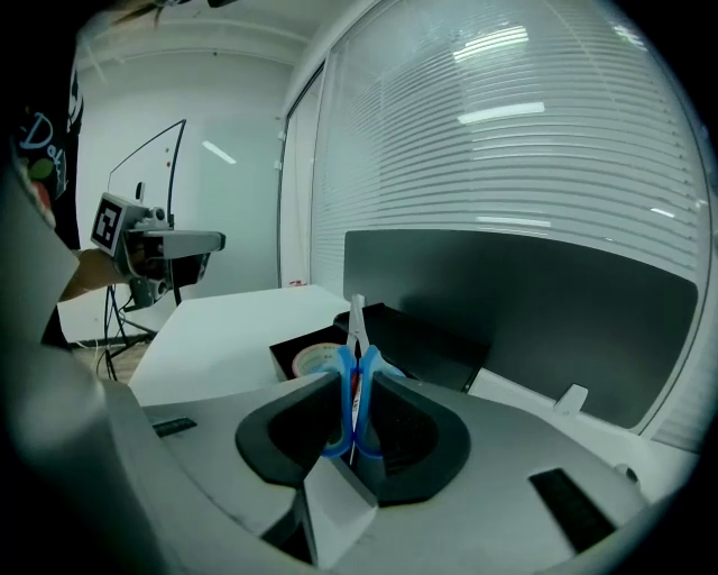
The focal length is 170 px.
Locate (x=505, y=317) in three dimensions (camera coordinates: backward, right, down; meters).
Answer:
(-0.218, 0.234, 0.051)

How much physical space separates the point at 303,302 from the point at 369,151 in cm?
56.9

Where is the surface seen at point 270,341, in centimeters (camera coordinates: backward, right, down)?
(-33.9, -19.5, 12.5)

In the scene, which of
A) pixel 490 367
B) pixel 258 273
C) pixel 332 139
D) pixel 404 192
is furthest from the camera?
pixel 258 273

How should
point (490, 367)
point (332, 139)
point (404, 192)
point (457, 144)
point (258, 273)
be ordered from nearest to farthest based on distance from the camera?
point (490, 367), point (457, 144), point (404, 192), point (332, 139), point (258, 273)

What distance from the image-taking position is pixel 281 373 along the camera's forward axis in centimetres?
20.4

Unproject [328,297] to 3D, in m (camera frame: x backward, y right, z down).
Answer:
(-0.662, -0.123, 0.046)

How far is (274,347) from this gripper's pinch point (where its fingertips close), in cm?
18.9

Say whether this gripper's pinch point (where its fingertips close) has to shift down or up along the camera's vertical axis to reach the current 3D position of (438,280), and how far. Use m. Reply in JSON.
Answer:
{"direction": "up", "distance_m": 0.063}

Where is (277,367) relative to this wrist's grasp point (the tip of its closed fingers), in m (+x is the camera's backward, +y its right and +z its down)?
(-0.109, -0.110, 0.065)

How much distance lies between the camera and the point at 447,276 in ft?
0.973

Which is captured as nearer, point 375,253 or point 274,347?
point 274,347

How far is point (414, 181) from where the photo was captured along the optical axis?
370 mm

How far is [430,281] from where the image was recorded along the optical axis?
0.326 meters

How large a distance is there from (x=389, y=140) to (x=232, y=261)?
5.419 feet

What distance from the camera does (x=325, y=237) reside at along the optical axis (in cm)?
72.7

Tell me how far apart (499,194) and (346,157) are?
0.560m

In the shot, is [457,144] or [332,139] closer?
[457,144]

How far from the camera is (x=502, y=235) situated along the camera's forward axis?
0.689 ft

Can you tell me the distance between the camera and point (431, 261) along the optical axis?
12.56 inches

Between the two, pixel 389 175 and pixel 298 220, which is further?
pixel 298 220

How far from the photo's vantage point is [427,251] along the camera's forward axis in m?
0.322

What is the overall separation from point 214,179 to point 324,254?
1.506 meters

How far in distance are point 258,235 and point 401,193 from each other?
60.24 inches

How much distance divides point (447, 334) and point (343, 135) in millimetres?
793

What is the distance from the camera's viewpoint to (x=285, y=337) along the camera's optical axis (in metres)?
0.364

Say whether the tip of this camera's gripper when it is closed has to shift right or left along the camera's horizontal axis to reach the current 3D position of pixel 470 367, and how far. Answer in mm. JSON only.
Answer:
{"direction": "right", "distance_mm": 155}
